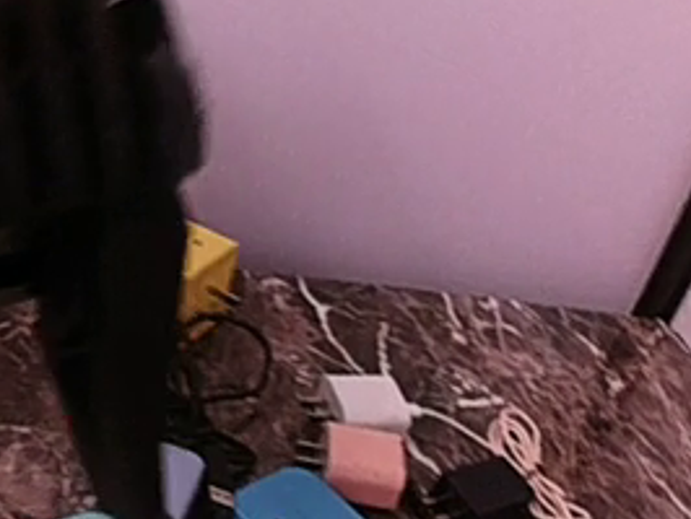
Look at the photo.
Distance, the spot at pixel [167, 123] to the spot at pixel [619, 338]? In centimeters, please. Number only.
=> 63.3
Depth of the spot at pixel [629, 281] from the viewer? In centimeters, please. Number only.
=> 81.4
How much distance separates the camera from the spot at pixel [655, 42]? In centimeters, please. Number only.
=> 68.7
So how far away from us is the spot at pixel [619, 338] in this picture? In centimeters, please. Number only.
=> 71.8
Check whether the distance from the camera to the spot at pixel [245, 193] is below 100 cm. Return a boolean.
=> True
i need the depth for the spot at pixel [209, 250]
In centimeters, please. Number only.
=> 53.4
